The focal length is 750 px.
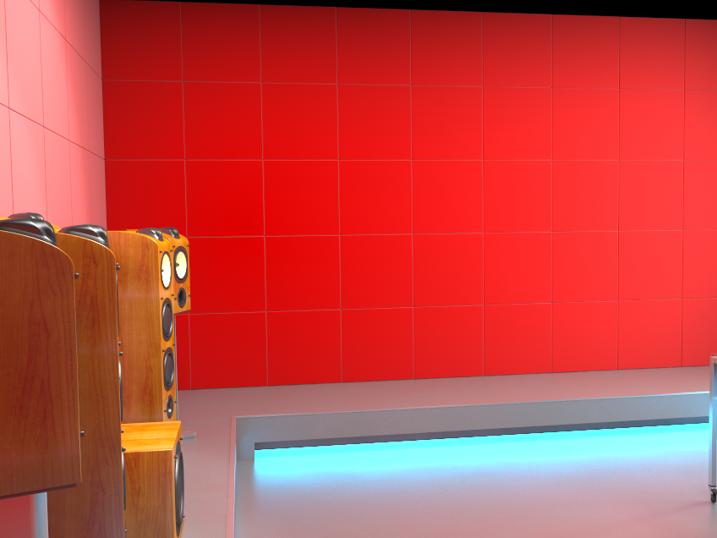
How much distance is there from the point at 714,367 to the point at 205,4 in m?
3.65

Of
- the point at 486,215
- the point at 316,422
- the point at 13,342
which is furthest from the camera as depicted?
the point at 486,215

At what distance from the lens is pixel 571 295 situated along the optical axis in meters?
5.31

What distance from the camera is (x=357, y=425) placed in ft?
14.1

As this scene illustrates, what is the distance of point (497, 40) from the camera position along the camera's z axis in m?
5.13

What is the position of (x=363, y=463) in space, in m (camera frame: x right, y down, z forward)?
(0.03, 1.07, 4.12)

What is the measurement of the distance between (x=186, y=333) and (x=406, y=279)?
1.51m

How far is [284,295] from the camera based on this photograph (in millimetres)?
4989

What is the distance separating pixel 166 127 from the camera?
482cm

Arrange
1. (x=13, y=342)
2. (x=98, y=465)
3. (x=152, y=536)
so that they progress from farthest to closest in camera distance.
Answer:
(x=152, y=536)
(x=98, y=465)
(x=13, y=342)

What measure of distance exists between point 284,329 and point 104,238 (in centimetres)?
334

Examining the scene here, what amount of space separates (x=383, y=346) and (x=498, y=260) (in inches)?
39.2

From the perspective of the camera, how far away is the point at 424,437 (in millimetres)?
4564

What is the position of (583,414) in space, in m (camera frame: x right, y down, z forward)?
(1.36, 0.87, 4.50)

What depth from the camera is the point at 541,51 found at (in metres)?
5.18

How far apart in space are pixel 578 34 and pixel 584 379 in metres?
2.38

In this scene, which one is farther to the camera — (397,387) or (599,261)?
(599,261)

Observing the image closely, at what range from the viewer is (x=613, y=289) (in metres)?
5.35

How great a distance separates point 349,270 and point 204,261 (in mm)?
960

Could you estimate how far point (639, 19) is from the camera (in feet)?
17.3

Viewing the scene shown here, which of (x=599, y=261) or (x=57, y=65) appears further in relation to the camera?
(x=599, y=261)

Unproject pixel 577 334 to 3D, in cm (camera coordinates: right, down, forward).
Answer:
(156, 47, 533)

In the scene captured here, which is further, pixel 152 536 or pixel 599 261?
pixel 599 261
